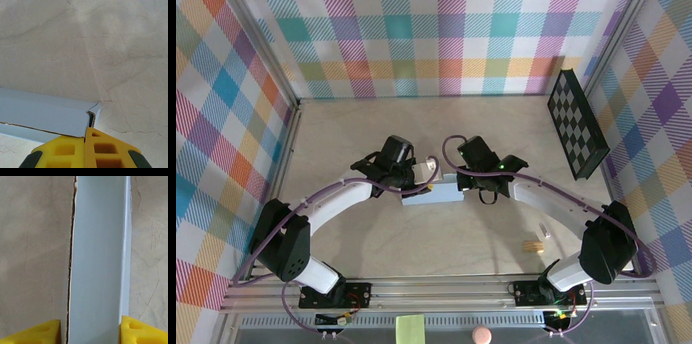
required TCP move to reach the box at (98, 250) - right 5 millimetres, then up 41 millimetres, then forward 7 millimetres
